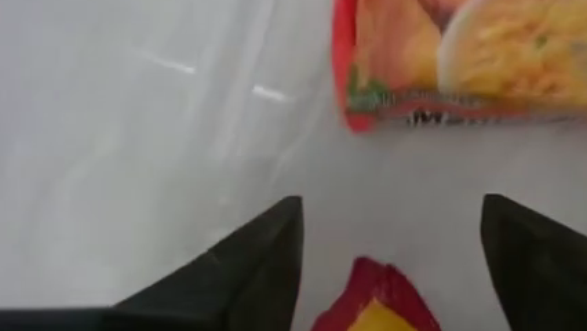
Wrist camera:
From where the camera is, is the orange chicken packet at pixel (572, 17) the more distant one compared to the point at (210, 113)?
No
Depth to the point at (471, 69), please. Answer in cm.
11.0
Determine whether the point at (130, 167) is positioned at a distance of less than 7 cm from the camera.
No
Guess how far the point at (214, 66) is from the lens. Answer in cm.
14.8
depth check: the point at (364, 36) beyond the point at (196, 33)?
No
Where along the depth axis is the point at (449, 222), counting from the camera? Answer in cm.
14.7
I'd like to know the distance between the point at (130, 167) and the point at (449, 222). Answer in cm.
10.7
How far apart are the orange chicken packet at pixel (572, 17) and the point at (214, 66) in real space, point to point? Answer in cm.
10.6
